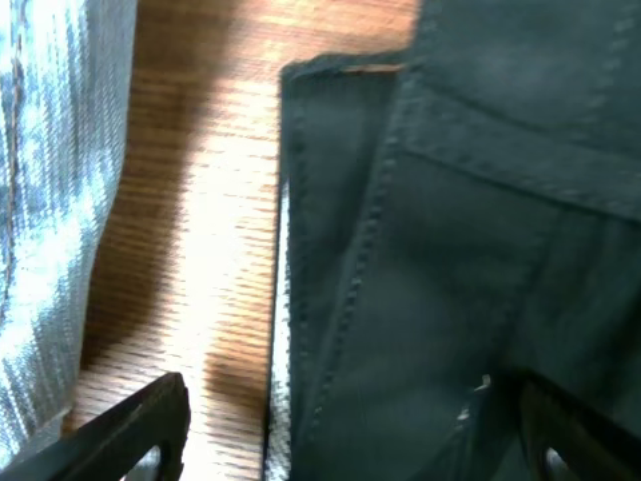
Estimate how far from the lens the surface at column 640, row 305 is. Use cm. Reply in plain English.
Seen from the camera, the surface at column 640, row 305 lies at a depth of 9.6 centimeters.
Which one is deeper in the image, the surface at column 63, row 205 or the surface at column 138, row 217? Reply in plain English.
Of the surface at column 138, row 217 and the surface at column 63, row 205, the one sitting further away is the surface at column 138, row 217.
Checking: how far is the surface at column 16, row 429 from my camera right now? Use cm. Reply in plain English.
The range from the camera to the surface at column 16, row 429 is 8.1 centimeters.
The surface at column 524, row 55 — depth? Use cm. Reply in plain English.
The surface at column 524, row 55 lies at roughly 9.6 centimeters from the camera.
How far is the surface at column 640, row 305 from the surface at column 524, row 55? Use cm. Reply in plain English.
As the crow flies, the surface at column 640, row 305 to the surface at column 524, row 55 is 6.5 centimeters.
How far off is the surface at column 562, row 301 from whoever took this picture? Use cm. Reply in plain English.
By my estimate, the surface at column 562, row 301 is 9.7 centimeters from the camera.
